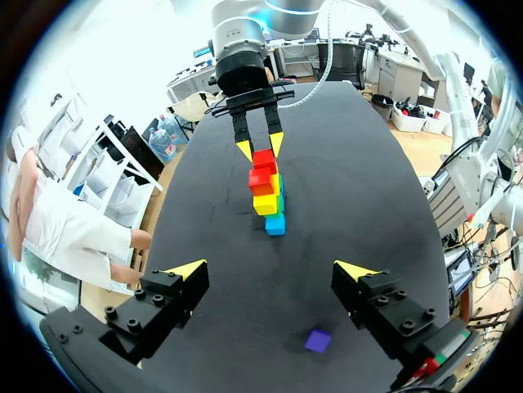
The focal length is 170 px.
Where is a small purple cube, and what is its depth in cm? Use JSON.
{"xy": [319, 340], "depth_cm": 17.8}
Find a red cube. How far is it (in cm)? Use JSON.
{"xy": [264, 159], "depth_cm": 25.5}
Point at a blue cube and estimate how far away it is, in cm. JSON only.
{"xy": [274, 223], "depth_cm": 29.4}
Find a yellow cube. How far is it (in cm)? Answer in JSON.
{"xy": [265, 204], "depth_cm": 25.0}
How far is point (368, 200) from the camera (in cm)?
30.7
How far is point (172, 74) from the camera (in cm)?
210.6
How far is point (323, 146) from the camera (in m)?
0.409
